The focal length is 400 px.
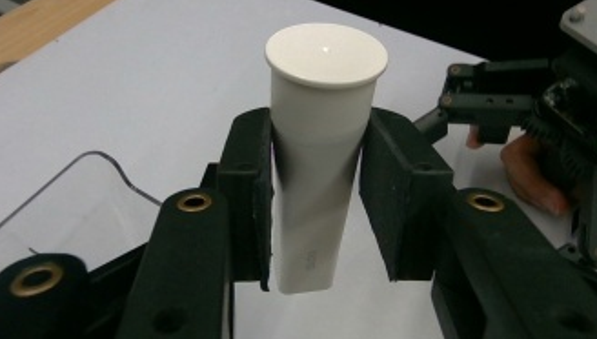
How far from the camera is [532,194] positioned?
27.2 centimetres

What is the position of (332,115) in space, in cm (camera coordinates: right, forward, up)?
(0.7, 8.4, 1.2)

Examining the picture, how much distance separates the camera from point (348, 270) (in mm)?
254

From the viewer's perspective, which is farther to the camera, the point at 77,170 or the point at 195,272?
the point at 77,170

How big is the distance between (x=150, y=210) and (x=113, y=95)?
0.190 metres

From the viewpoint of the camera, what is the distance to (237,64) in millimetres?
361

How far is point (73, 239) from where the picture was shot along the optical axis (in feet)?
0.578

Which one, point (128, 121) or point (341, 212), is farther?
point (128, 121)

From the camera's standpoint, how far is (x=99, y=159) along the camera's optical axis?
0.546 ft

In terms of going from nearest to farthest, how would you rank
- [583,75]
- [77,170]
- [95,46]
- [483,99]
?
[77,170] < [583,75] < [483,99] < [95,46]

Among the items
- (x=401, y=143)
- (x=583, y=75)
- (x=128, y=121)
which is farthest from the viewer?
(x=128, y=121)

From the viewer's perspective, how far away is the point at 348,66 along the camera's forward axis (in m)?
0.082

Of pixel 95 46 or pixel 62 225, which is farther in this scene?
pixel 95 46

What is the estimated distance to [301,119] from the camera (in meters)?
0.086

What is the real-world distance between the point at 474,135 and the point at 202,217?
0.230 metres

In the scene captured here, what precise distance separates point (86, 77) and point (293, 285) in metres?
0.291

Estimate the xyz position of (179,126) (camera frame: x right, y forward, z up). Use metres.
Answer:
(-0.095, 0.312, 0.034)

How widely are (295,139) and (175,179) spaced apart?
211 mm

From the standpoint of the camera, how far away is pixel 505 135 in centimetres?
24.0

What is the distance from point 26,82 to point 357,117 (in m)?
0.345

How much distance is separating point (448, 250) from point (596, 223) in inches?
6.04

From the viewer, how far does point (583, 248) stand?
184 mm

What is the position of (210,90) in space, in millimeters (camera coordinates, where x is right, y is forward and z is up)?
(-76, 338, 68)
